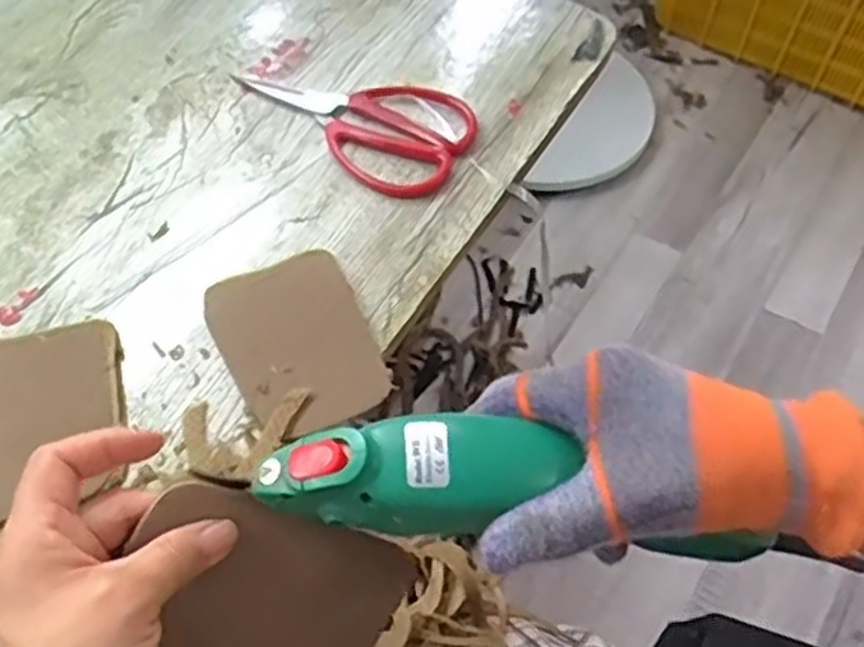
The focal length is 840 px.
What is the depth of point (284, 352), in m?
0.51
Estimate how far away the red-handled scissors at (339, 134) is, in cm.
63.2
